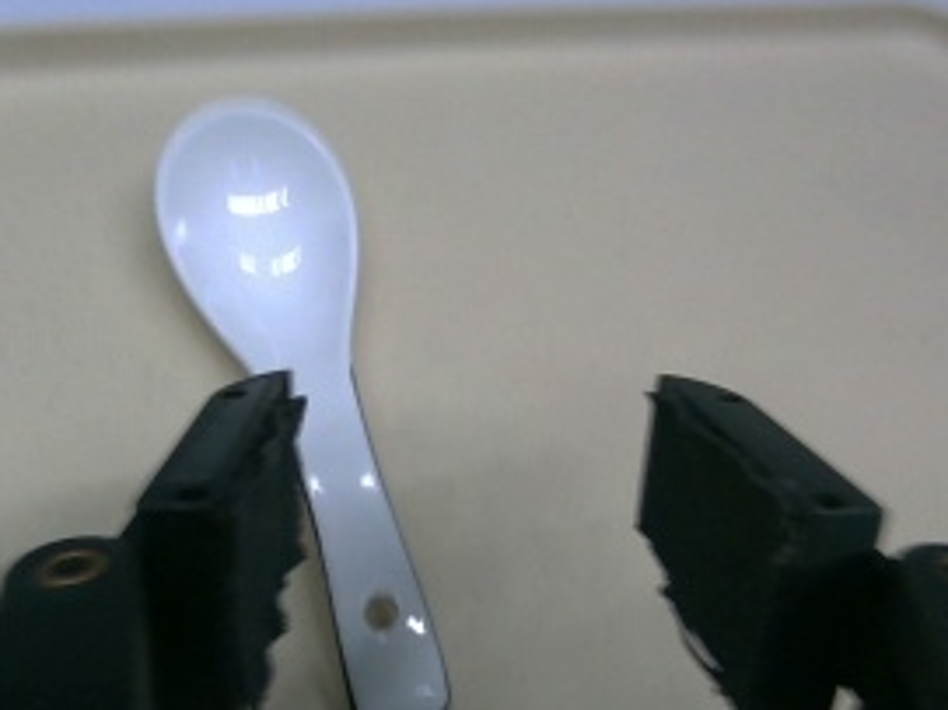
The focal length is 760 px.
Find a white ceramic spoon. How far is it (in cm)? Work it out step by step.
Position in the image: (264, 236)
Edge pixels: (212, 104), (447, 692)
Span in the image = √((447 - 212)² + (692 - 104)²) = 633 px
Real span ≈ 13.4 cm
Distance = focal length · real span / span in the image = 760 · 13.4 / 633 = 16.1 cm
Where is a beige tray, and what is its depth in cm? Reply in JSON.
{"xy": [711, 215], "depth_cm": 22.0}
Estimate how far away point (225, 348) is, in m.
0.17
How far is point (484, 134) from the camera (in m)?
0.22
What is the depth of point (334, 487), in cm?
14.9
